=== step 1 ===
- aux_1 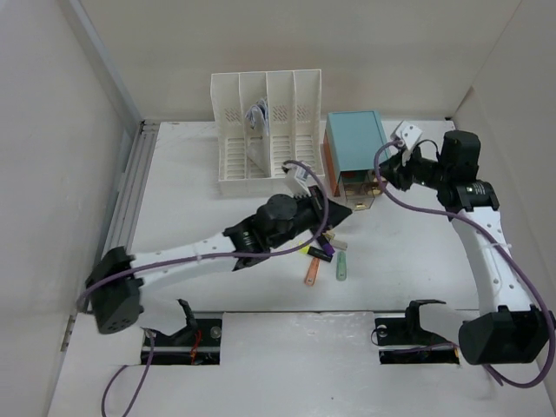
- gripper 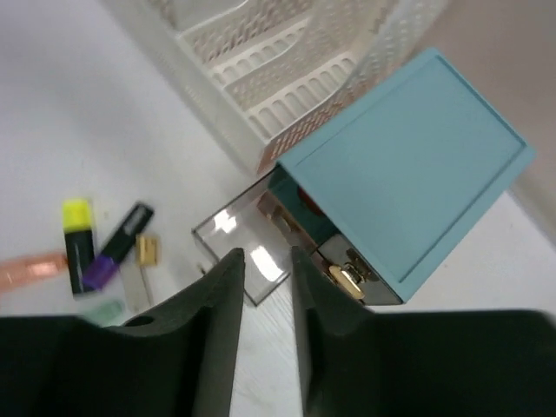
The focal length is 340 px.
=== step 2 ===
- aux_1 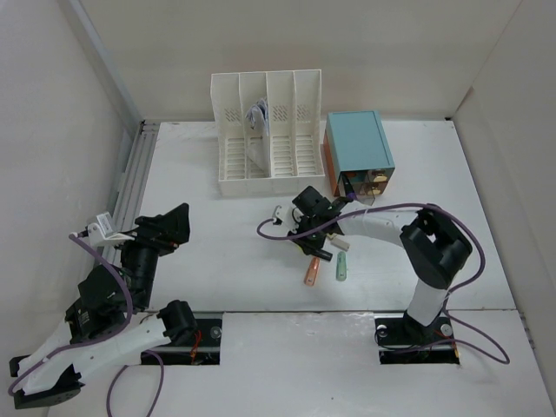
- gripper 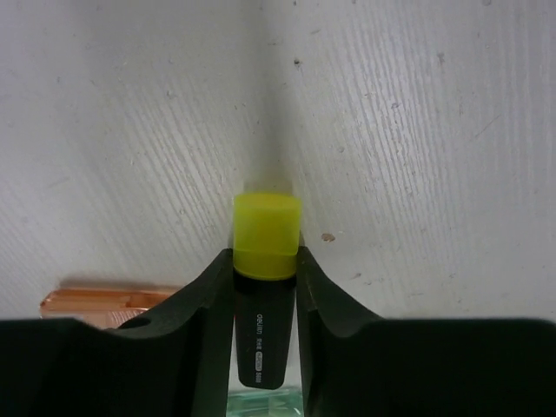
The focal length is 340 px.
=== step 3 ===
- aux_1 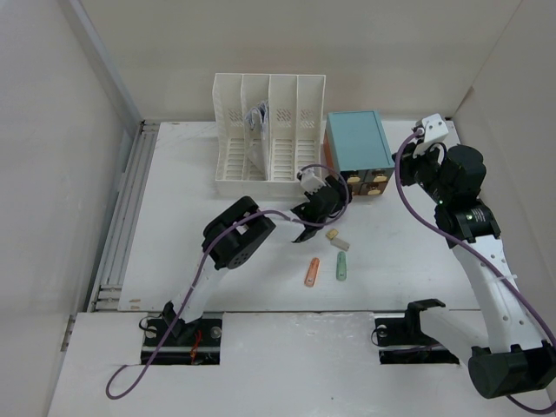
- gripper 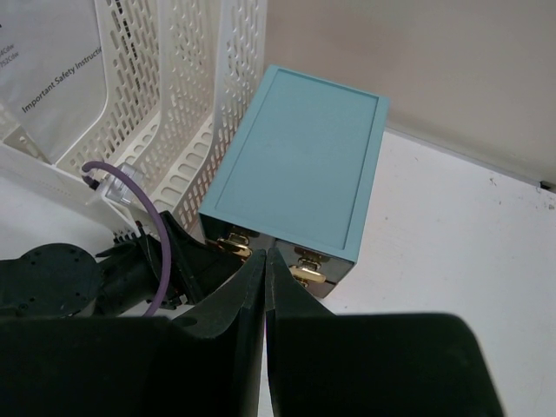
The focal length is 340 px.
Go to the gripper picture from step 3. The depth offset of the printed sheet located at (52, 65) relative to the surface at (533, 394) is -6.4 cm.
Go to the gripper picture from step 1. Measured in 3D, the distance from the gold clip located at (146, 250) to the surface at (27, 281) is 12.3 cm.
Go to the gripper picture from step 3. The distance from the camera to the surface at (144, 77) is 51.4 cm.
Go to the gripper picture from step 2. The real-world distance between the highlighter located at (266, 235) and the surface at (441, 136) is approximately 7.4 cm.
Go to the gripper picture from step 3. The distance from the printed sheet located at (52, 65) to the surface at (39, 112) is 5.1 cm.
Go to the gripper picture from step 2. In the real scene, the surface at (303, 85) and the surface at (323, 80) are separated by 0.7 cm, point to point.
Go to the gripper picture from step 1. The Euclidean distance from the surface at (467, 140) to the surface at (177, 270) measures 33.8 cm.
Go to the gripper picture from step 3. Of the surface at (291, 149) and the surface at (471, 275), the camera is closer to the surface at (291, 149).
